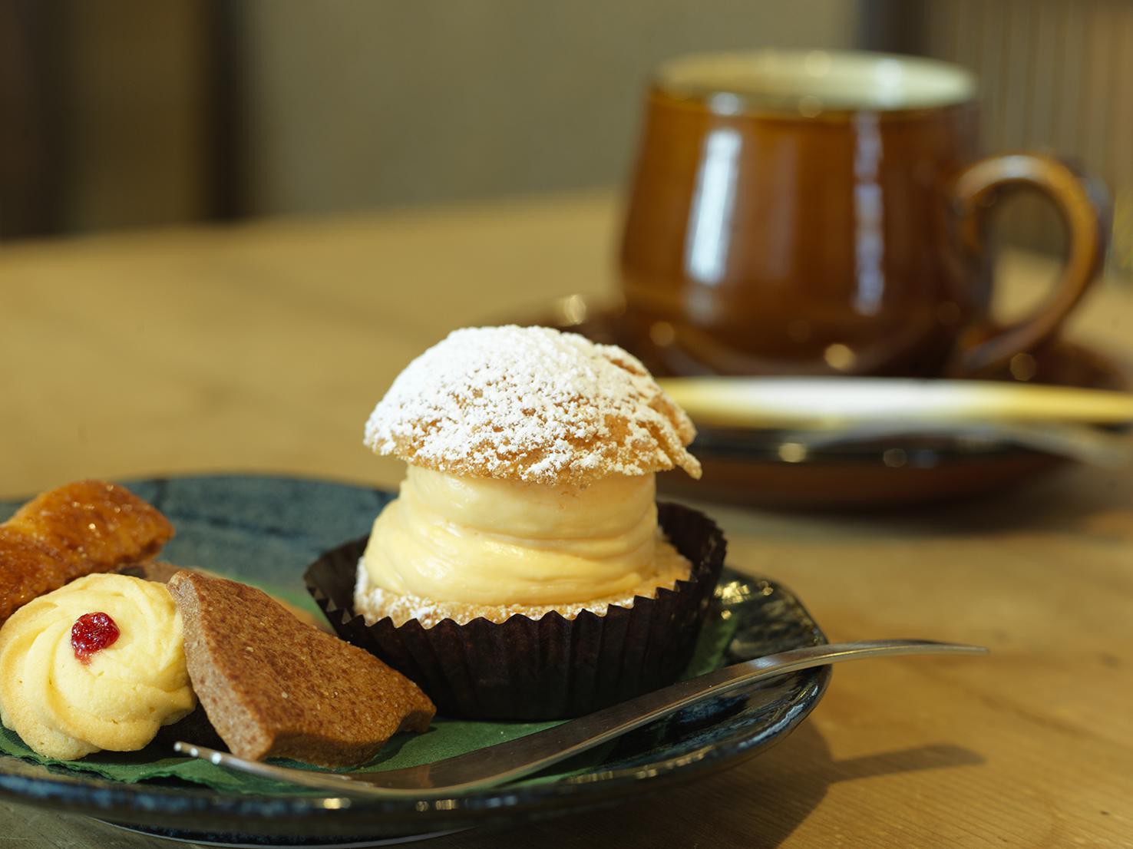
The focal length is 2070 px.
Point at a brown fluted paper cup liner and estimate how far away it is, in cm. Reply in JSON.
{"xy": [542, 642], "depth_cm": 34.2}
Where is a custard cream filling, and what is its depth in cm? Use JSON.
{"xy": [514, 539], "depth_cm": 35.3}
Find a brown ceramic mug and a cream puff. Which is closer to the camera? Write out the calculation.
Brown ceramic mug: pixel (828, 221), depth ≈ 47.6 cm
Cream puff: pixel (530, 523), depth ≈ 35.1 cm
Depths: 35.1 < 47.6
Closer to the camera: cream puff
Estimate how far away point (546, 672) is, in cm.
34.2
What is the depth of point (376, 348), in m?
0.611
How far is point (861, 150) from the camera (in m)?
0.472
